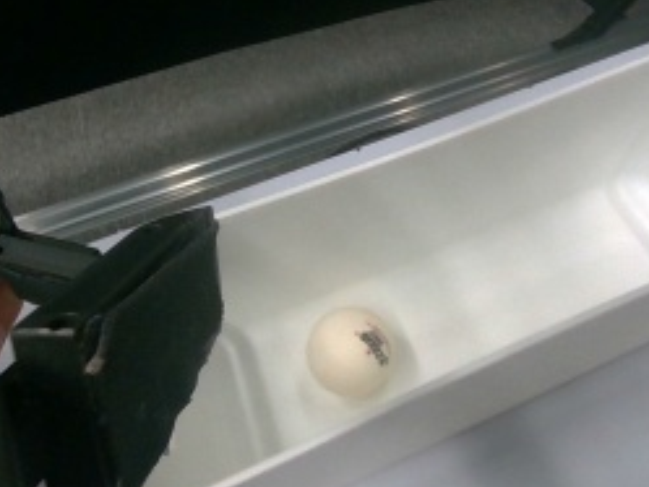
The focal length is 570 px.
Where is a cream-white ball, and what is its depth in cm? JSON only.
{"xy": [350, 355], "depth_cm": 25.9}
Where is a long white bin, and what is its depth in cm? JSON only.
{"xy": [504, 227], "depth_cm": 31.0}
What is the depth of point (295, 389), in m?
0.277
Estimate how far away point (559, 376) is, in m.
0.245
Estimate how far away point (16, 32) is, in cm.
102.9
